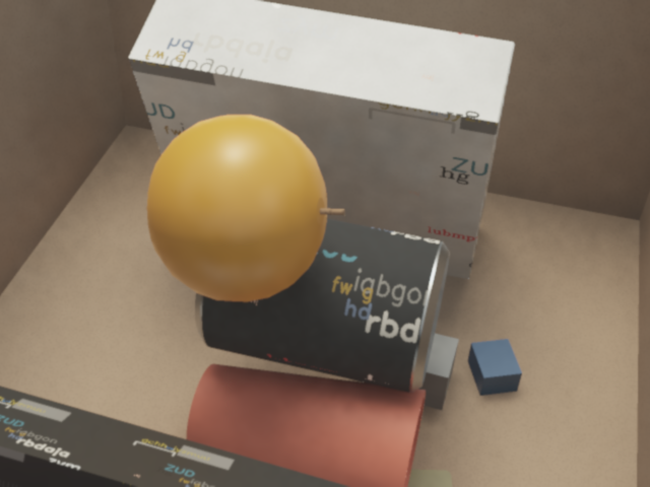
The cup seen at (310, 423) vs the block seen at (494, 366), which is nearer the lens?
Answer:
The cup.
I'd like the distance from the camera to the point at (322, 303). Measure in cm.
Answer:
40.9 centimeters.
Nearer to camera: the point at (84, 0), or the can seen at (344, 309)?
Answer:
The can seen at (344, 309).
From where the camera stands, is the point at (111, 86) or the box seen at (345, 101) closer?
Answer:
The box seen at (345, 101).
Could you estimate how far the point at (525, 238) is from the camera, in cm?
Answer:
61.4 centimeters.
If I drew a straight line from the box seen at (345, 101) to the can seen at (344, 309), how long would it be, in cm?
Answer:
11.6 centimeters.
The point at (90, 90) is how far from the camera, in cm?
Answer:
62.7 centimeters.
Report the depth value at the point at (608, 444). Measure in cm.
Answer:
49.3 centimeters.
